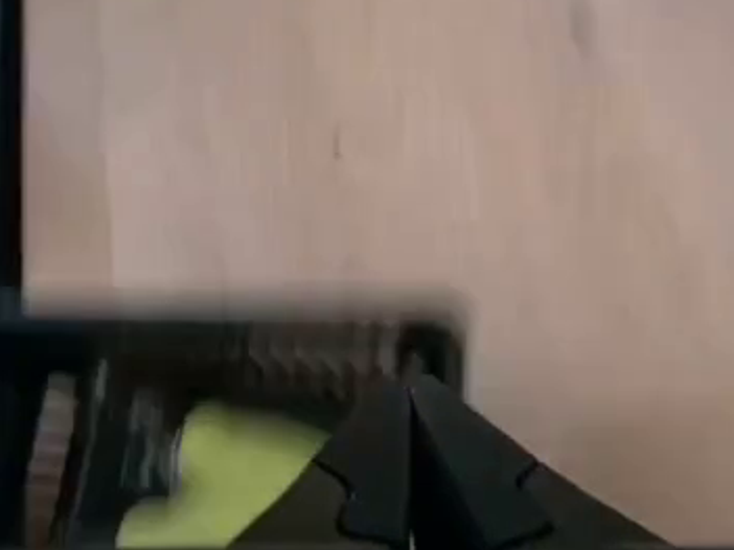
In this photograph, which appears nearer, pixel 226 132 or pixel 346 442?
pixel 346 442

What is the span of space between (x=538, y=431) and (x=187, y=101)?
18.9 centimetres

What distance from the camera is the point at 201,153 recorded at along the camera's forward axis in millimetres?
264

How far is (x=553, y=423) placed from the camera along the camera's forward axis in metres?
0.188

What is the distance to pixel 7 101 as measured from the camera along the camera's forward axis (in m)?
0.316

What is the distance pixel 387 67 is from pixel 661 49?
90 millimetres

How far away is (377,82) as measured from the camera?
24.7 cm

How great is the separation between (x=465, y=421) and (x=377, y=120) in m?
0.171

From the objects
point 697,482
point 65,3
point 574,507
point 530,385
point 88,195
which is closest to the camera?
point 574,507

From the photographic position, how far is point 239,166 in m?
0.256

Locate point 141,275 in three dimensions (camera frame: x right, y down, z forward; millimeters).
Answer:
(-86, 0, 256)

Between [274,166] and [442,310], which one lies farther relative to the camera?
[274,166]

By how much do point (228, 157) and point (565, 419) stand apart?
15.4 cm

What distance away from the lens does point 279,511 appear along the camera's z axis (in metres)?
0.063

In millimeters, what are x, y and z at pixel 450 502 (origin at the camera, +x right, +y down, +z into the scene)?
(9, 25, 75)

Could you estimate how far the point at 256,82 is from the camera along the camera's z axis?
26.7 centimetres

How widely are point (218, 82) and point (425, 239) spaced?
0.117m

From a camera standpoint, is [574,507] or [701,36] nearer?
[574,507]

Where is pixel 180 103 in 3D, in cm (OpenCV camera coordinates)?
(-7.6, -7.0, 27.8)

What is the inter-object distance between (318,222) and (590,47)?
105 millimetres

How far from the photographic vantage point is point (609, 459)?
0.180 metres

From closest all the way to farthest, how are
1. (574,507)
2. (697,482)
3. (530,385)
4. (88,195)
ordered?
(574,507), (697,482), (530,385), (88,195)

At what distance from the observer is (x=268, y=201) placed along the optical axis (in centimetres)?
24.6
